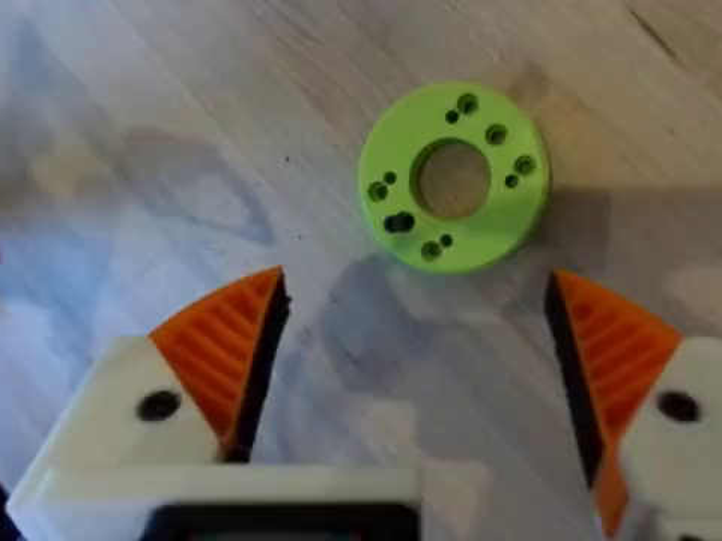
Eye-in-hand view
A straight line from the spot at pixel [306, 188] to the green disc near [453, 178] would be 78 mm long.
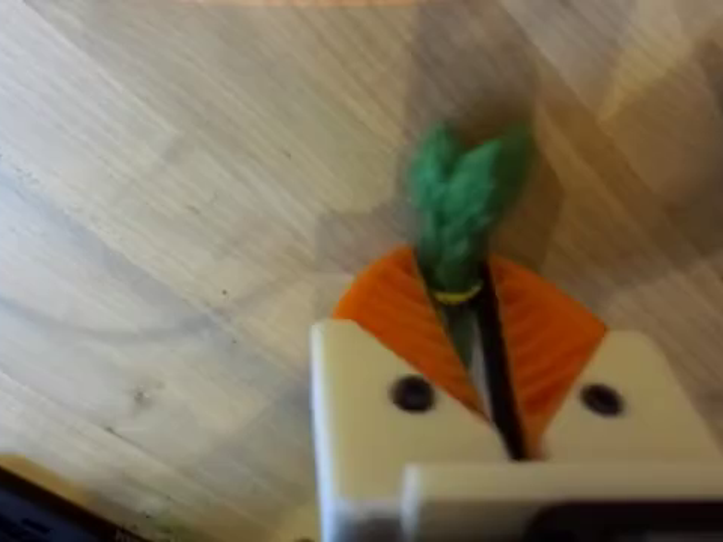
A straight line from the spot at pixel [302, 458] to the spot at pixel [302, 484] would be 15 mm long.
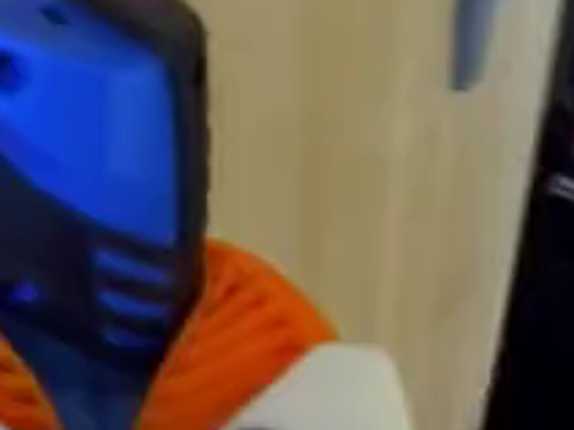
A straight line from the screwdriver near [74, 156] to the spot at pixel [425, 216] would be 269 mm long.
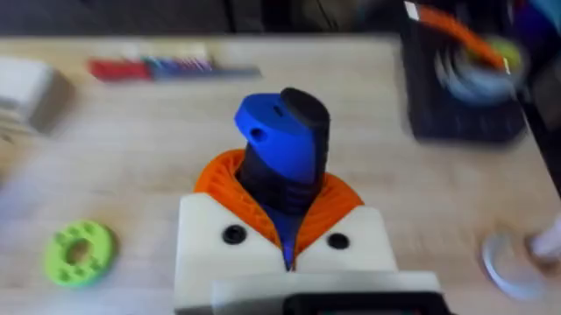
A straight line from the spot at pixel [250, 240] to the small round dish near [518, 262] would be 491 mm long.
